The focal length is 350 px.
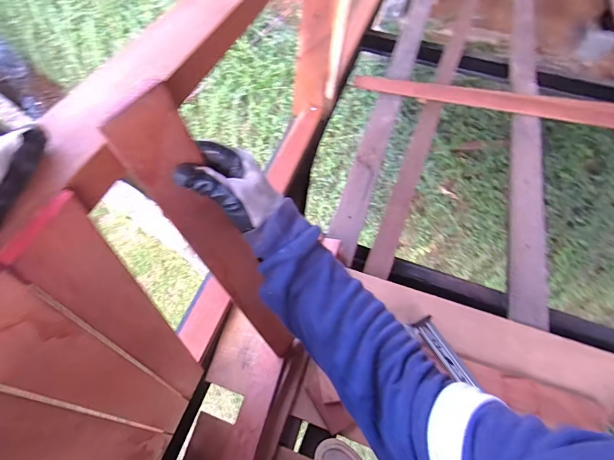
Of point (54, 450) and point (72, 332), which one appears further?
point (54, 450)

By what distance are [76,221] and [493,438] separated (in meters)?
0.353

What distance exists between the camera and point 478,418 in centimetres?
28.4

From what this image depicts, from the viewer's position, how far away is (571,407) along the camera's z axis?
0.808 m

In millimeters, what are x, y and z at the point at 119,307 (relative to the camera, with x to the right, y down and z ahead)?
(-202, 83, 363)

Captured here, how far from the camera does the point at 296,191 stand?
4.550ft

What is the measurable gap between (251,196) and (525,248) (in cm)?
102.2

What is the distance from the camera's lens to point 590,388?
33.66 inches

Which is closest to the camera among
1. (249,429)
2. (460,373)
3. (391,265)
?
(249,429)

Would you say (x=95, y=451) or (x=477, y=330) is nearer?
(x=95, y=451)

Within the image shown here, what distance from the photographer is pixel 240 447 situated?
68.0 centimetres

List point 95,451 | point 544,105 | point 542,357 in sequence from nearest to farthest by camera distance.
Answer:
1. point 95,451
2. point 542,357
3. point 544,105

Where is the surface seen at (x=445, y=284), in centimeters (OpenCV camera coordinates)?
(41.8, 16.6, 111.6)

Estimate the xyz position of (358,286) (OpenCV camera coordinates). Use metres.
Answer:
(0.056, 0.062, 0.395)

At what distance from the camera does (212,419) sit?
0.729 meters

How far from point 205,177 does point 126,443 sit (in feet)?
1.427

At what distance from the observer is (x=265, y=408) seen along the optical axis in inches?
28.34

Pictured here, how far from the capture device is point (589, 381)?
0.858 metres

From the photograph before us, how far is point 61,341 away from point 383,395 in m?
0.300

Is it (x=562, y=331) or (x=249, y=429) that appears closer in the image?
(x=249, y=429)

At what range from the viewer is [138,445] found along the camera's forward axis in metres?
0.548

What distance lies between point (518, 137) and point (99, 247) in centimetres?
152.4

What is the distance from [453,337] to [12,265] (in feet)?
3.061
